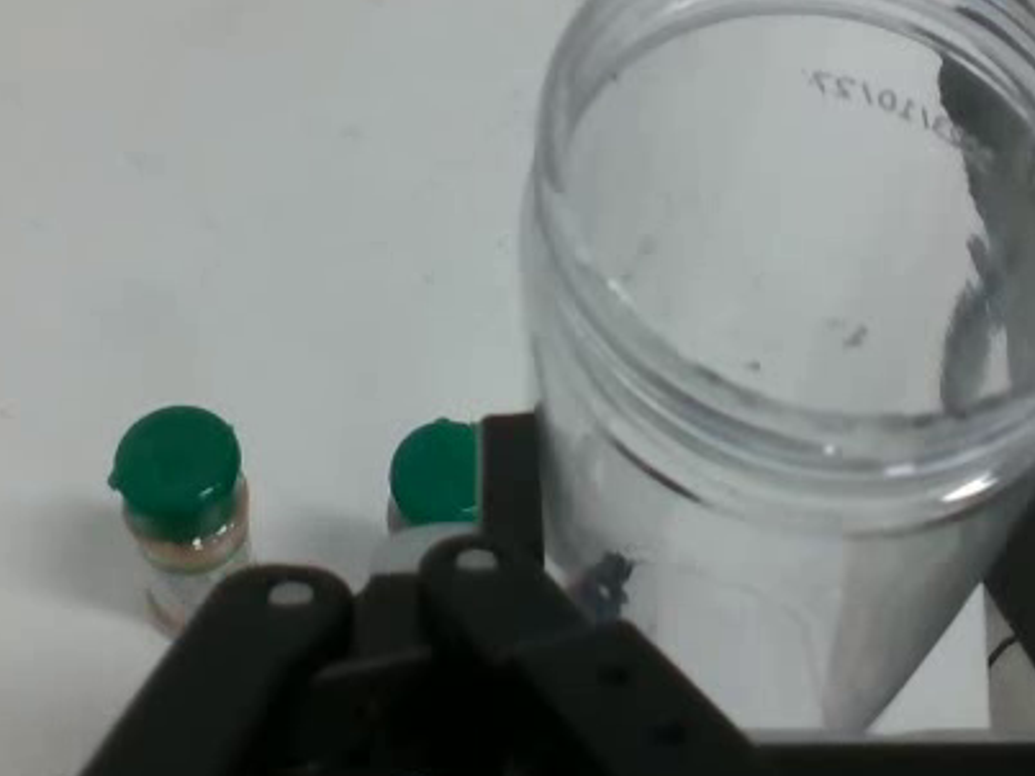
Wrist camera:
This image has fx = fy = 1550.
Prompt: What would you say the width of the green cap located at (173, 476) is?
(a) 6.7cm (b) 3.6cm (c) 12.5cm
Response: (b)

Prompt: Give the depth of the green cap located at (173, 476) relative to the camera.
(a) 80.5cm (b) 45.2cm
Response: (b)

